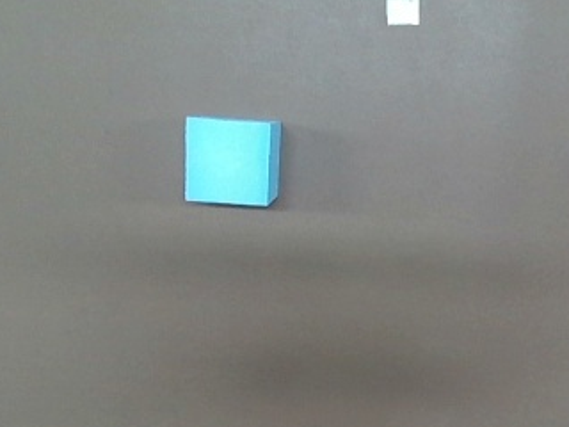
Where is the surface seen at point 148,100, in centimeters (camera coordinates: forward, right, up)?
(57.6, -10.6, 8.8)

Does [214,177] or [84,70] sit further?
[84,70]

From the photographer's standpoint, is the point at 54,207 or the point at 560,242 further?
the point at 54,207

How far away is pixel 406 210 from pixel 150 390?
0.275 metres

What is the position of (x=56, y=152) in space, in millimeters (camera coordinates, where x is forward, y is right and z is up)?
(591, -183, 48)

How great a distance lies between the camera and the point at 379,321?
58.0 centimetres

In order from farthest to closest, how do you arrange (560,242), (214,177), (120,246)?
1. (120,246)
2. (560,242)
3. (214,177)

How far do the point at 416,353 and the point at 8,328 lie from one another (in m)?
0.356

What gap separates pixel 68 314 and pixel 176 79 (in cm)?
22.1

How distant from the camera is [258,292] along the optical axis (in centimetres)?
58.9

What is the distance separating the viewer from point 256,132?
0.508 metres

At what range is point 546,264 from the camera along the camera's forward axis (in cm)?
55.7

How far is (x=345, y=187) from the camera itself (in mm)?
568

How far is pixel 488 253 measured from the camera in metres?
0.561

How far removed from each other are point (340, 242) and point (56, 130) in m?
0.246

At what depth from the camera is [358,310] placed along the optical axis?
0.581 m

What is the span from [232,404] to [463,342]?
0.693 ft

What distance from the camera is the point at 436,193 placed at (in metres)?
0.559

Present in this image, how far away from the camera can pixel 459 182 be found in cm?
55.6

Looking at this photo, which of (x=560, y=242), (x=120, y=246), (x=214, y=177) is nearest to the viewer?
(x=214, y=177)

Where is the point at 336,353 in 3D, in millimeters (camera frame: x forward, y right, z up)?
(589, 46, -121)

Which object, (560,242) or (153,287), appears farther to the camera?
(153,287)

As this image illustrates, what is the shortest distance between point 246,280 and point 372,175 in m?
0.138
